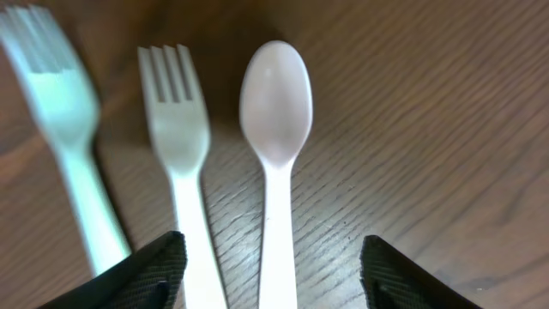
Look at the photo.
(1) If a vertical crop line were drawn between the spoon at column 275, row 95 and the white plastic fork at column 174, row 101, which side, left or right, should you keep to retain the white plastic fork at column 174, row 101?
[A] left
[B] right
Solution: [A] left
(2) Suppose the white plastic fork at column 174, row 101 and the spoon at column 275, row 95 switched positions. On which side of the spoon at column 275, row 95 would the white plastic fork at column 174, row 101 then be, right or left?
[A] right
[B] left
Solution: [A] right
